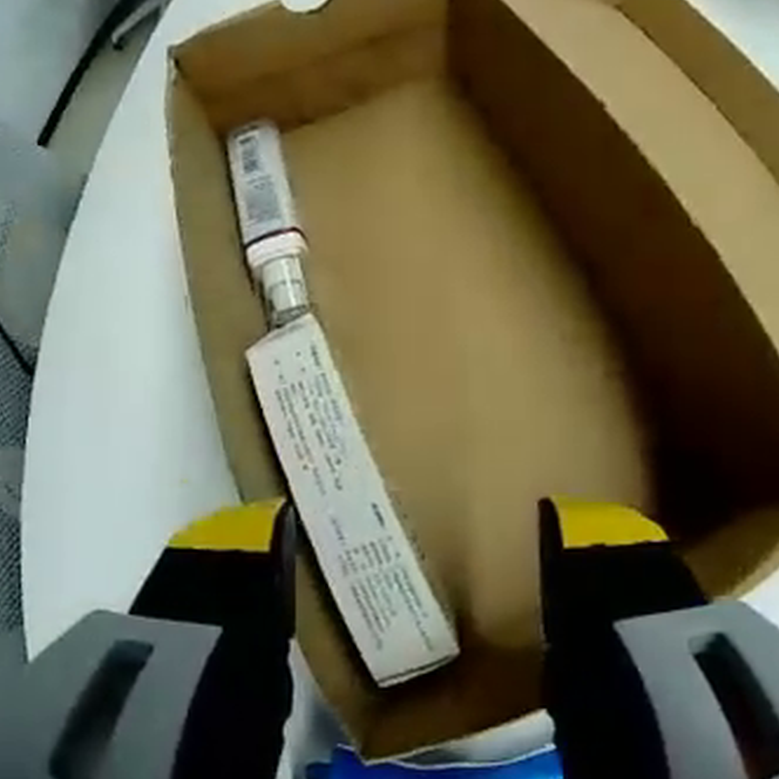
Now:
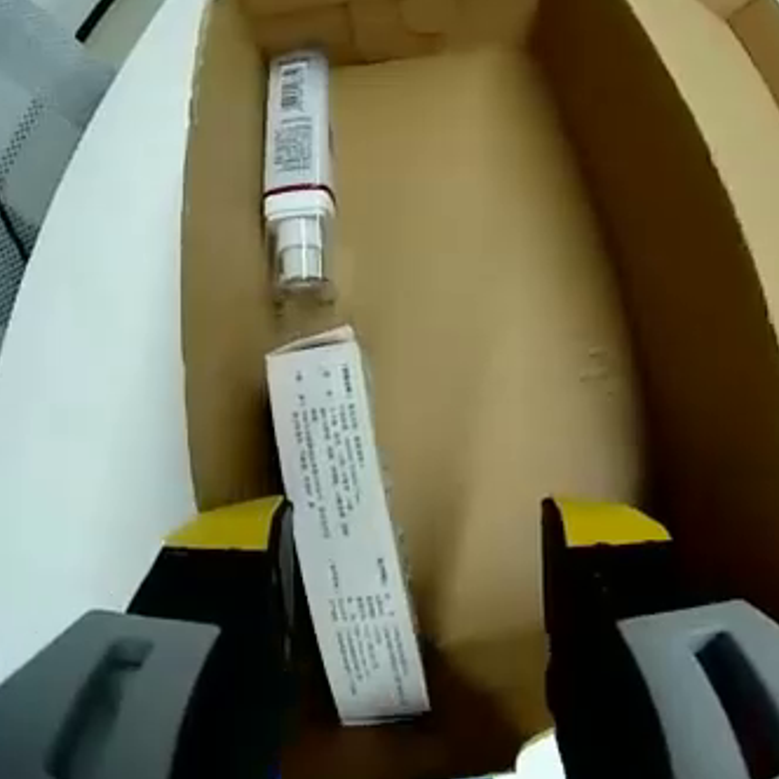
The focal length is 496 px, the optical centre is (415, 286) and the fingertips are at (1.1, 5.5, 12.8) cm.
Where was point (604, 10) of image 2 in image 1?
[501, 27]
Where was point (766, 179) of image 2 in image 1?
[682, 137]
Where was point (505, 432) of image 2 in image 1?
[496, 412]
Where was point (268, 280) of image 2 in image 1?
[264, 317]
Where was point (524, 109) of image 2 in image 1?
[455, 129]
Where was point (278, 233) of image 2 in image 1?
[263, 276]
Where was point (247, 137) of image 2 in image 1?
[221, 201]
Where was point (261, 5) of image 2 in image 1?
[209, 88]
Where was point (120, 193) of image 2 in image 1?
[114, 275]
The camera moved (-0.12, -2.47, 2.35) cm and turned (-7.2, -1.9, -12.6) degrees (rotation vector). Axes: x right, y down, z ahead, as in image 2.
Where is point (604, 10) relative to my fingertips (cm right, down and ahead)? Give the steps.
Same point in image 1: (501, 27)
Lens distortion: too large to triangulate
Depth by eye ≈ 16.4 cm
Right of the camera ≈ 7.5 cm
Down from the camera ≈ -11.0 cm
From the fingertips = (right, down, depth) − fingertips = (7.5, -11.0, 16.4) − (1.1, 5.5, 12.8) = (6.4, -16.5, 3.6) cm
Would closing now pinch that exact spot? no
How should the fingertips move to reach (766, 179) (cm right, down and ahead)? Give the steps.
Same point in image 1: (682, 137)
Lens distortion: too large to triangulate
Depth by eye ≈ 14.6 cm
Right of the camera ≈ 12.9 cm
Down from the camera ≈ -4.0 cm
From the fingertips = (right, down, depth) − fingertips = (12.9, -4.0, 14.6) − (1.1, 5.5, 12.8) = (11.8, -9.5, 1.8) cm
Would closing now pinch that exact spot? no
